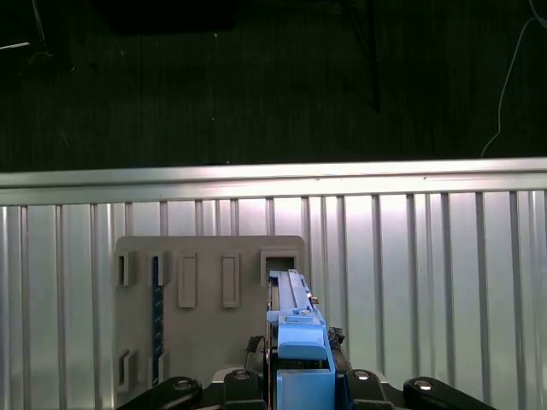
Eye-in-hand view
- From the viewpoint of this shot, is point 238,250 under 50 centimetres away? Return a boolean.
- true
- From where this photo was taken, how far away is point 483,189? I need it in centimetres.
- 38.3 centimetres
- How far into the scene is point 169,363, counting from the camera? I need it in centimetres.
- 36.5 centimetres
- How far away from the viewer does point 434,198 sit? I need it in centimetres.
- 38.2 centimetres
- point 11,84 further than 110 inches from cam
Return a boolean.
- false
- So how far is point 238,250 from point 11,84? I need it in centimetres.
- 133.2 centimetres
